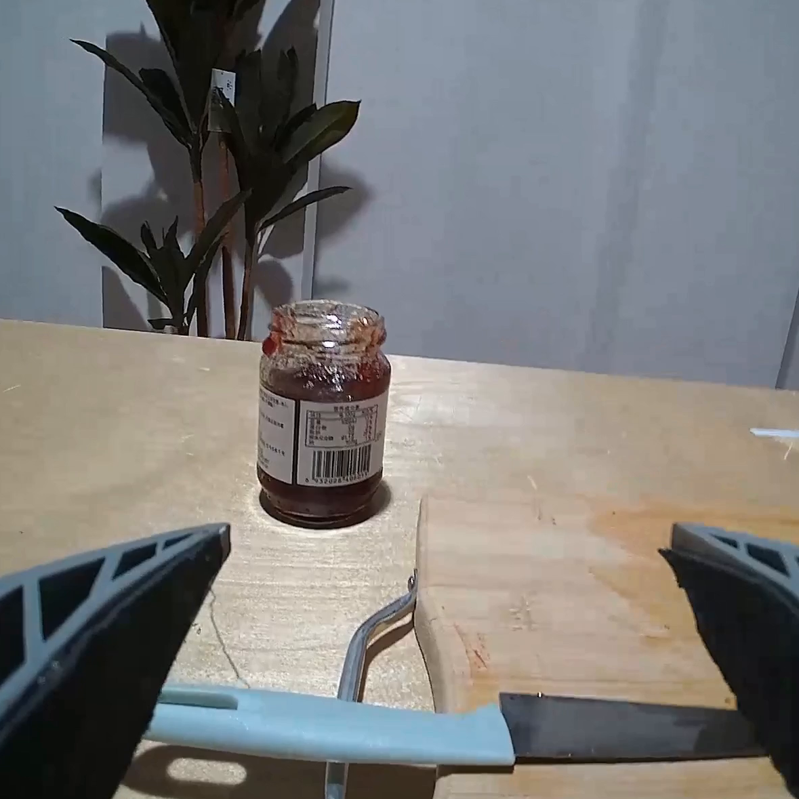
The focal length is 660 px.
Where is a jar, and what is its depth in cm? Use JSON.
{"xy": [322, 364], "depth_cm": 27.2}
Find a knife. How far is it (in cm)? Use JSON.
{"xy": [527, 728], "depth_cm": 17.0}
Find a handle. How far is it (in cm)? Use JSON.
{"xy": [262, 723], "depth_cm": 15.4}
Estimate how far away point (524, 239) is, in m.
1.817
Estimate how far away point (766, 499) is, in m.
0.364
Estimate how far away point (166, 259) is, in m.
1.332
